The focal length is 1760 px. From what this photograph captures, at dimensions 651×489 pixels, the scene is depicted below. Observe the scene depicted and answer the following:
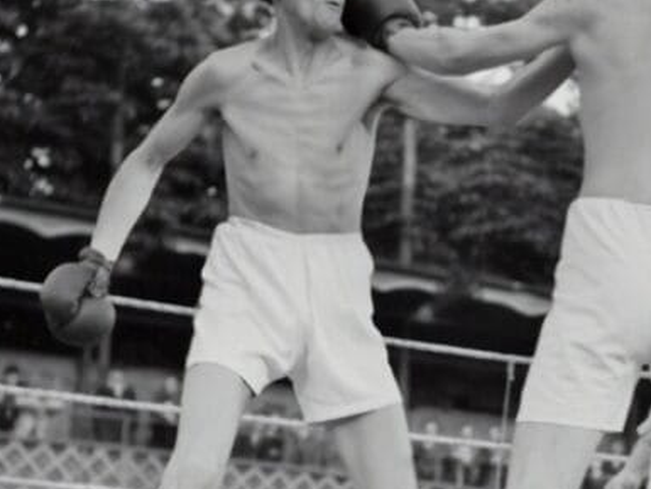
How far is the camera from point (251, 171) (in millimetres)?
2871

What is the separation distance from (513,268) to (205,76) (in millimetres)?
15101

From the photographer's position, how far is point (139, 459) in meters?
12.6

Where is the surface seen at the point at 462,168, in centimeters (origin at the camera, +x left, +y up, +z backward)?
(-143, 79, -1833)

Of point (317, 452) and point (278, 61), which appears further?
point (317, 452)

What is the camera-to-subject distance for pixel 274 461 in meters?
12.9

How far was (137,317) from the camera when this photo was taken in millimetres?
14547

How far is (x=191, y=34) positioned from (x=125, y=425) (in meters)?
5.10

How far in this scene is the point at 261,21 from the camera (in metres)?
17.4

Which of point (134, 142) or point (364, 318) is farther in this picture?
point (134, 142)

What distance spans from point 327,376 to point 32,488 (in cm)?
968

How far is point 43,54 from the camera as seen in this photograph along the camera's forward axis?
17.1 m

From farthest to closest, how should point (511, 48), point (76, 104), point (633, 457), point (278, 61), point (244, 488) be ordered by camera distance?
point (76, 104)
point (244, 488)
point (633, 457)
point (278, 61)
point (511, 48)

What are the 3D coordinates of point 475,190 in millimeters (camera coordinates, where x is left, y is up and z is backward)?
(-1540, 555, -17967)

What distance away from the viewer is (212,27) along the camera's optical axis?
54.7ft

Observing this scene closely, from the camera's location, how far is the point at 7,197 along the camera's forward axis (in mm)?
13353

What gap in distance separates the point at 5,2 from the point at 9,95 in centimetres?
129

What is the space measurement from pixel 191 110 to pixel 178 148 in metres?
0.07

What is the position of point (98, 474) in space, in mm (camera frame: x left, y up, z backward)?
(1592, -1618, -12429)

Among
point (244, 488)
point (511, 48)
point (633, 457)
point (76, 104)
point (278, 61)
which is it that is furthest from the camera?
point (76, 104)

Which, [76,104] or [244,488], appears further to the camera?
[76,104]

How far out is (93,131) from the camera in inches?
665

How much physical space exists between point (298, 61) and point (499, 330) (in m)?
12.6
